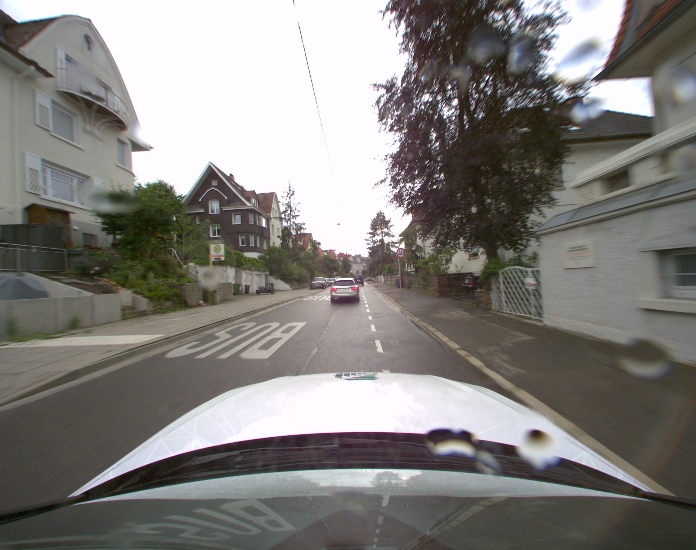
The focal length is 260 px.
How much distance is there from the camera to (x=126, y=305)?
385 inches

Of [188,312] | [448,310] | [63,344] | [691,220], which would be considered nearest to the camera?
[691,220]

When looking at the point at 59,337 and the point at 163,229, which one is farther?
the point at 163,229

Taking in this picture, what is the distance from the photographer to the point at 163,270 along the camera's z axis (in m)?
13.8

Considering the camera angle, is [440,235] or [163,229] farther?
[163,229]

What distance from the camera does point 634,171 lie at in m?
3.98

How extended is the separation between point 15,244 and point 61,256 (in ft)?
3.92

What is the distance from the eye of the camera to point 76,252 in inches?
428

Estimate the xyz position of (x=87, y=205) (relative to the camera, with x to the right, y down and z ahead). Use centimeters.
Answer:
(-1401, -355, 1377)

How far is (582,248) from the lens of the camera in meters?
4.82

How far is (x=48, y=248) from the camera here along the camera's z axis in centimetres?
1021

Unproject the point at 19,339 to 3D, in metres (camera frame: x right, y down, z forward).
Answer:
(-8.07, 1.58, 6.30)

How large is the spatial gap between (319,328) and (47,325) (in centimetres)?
751

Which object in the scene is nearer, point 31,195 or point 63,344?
point 63,344

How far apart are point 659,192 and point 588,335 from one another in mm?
2525

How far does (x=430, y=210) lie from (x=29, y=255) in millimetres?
15100

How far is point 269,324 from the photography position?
27.2 feet

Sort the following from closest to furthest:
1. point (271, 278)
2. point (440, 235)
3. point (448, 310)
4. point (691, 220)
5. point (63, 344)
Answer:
point (691, 220), point (63, 344), point (448, 310), point (440, 235), point (271, 278)

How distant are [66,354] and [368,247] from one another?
5818 cm

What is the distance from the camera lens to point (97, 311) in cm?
863

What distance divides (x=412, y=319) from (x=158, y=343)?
273 inches

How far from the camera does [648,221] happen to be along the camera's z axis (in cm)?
375

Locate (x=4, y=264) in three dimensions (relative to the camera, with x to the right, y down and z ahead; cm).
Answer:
(-1333, -33, 998)
